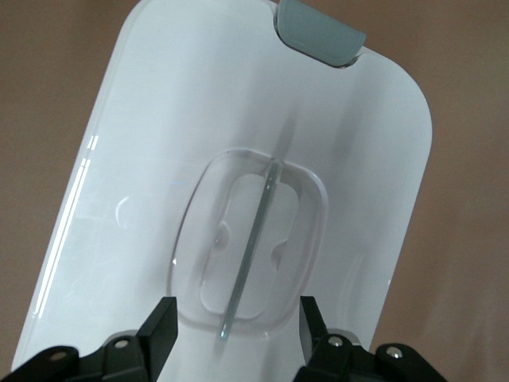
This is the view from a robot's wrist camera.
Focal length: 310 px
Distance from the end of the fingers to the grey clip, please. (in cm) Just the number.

19.2

